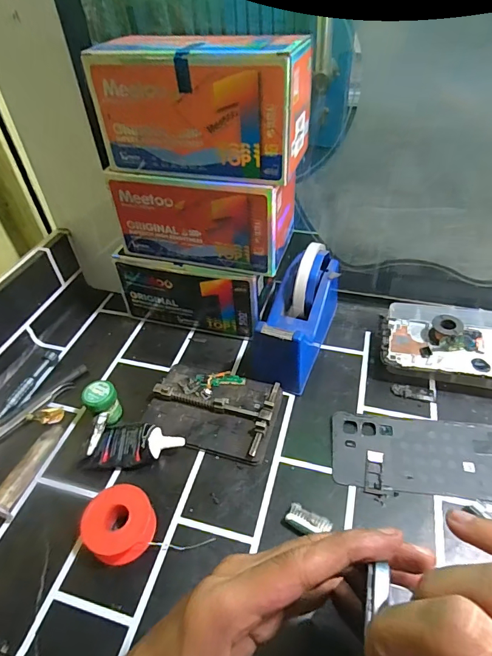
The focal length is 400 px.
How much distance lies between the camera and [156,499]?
35.2 cm

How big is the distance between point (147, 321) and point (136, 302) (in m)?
0.032

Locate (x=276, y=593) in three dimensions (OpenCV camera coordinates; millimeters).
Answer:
(12, 107, 162)

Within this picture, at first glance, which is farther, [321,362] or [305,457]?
[321,362]

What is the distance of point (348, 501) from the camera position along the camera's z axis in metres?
0.344

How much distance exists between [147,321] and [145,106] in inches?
10.12

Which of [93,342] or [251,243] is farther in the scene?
[93,342]

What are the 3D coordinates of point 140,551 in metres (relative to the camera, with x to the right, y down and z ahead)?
(-0.085, 0.180, 0.321)

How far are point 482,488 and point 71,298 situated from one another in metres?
0.515

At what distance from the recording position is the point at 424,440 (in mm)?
375

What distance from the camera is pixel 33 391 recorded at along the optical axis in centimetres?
44.4

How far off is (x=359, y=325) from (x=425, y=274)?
11.9 cm

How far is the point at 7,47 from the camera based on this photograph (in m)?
0.388

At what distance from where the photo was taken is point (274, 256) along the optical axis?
403 millimetres

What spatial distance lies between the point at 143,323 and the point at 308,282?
221mm

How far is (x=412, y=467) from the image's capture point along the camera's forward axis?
0.361 metres

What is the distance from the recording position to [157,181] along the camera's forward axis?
384 mm

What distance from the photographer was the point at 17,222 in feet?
2.971

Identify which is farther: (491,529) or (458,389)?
(458,389)

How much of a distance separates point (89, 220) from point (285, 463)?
15.90 inches

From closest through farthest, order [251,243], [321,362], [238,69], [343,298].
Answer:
1. [238,69]
2. [251,243]
3. [321,362]
4. [343,298]

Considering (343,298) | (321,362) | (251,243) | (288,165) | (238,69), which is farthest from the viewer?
(343,298)

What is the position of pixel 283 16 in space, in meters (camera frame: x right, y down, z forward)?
(0.037, -0.304, 0.391)
